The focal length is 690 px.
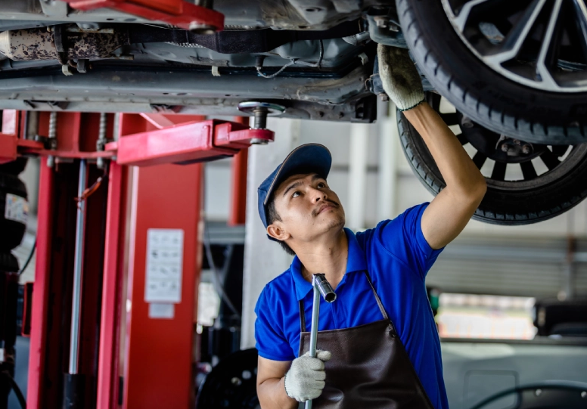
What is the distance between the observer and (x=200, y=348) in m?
3.89

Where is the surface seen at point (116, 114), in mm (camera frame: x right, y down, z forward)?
(-817, -415, 3196)

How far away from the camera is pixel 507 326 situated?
414 inches

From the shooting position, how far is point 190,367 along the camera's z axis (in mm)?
3603

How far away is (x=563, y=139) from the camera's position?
138cm

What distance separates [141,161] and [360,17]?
1.32m

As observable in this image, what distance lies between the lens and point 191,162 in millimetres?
2727

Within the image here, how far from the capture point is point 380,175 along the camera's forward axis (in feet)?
32.0

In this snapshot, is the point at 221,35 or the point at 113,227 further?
the point at 113,227

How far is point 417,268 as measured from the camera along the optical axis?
2.03 m

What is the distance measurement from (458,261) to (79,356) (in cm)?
754

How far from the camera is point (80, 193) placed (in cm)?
304

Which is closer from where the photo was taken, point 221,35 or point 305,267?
point 221,35

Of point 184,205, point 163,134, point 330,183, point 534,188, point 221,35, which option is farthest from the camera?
point 330,183

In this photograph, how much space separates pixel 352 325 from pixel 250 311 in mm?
2117

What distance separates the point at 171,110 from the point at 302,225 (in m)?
0.80

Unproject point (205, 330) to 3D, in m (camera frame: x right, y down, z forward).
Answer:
(-0.50, 0.72, 3.98)

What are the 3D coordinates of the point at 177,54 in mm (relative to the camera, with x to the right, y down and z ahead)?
(-342, -441, 2039)

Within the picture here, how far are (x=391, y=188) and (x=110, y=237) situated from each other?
6.95 metres

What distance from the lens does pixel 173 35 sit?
190cm

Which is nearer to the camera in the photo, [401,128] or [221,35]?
[221,35]

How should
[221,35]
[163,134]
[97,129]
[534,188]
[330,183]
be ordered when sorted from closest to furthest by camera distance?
1. [221,35]
2. [534,188]
3. [163,134]
4. [97,129]
5. [330,183]

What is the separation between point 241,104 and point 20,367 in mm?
2331
